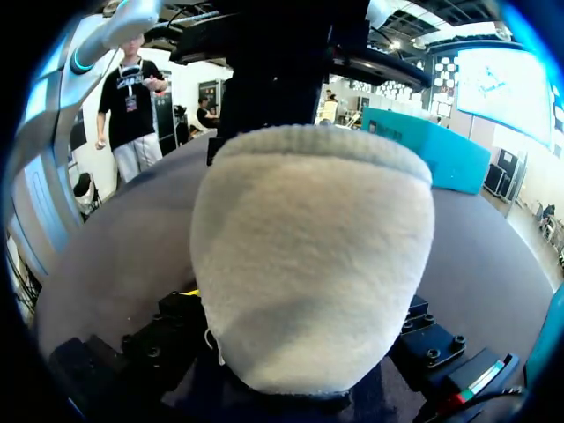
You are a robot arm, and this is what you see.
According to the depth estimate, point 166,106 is 1.96 m from the camera.
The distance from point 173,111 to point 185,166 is 3.00 m.
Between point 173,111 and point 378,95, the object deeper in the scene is point 378,95.
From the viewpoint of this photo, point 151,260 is 0.14 m away.
